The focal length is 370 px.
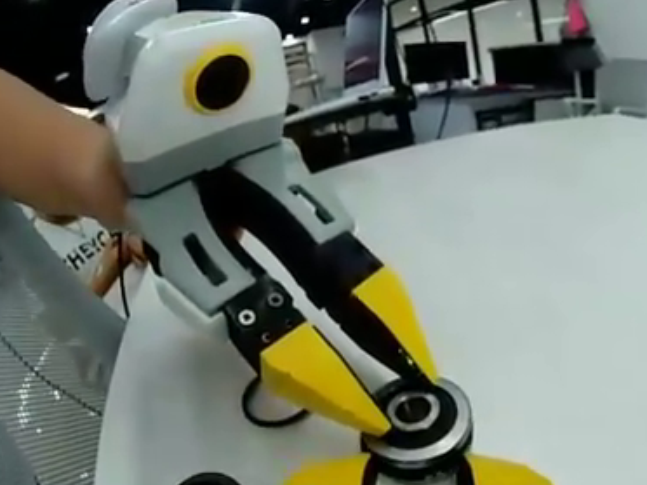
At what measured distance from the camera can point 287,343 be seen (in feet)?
0.375

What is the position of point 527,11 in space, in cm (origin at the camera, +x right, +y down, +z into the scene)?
(156.0, -204.4, 232.5)

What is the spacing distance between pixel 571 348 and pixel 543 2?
10.726ft

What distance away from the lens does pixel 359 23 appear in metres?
0.735

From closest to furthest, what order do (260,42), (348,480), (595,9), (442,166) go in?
(348,480)
(260,42)
(442,166)
(595,9)

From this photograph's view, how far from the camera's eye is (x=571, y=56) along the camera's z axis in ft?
5.293

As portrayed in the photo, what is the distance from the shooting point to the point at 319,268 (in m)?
0.142

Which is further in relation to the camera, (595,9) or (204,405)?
(595,9)

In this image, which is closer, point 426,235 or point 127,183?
point 127,183

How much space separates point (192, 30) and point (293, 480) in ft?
0.479

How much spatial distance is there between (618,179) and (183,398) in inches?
17.91

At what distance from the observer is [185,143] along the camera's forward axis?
0.126 meters

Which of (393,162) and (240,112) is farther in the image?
(393,162)

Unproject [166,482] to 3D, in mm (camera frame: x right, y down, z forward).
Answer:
(-81, 104, 133)

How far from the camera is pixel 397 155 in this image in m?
0.586

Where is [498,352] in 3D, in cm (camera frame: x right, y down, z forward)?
(8.1, 5.2, 15.4)

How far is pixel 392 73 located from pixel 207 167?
0.582 meters

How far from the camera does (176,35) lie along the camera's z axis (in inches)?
4.26

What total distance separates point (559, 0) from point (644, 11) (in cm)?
107.7

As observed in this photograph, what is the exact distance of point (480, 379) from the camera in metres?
0.142

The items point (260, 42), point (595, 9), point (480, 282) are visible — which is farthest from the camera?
point (595, 9)

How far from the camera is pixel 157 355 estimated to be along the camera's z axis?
231 millimetres
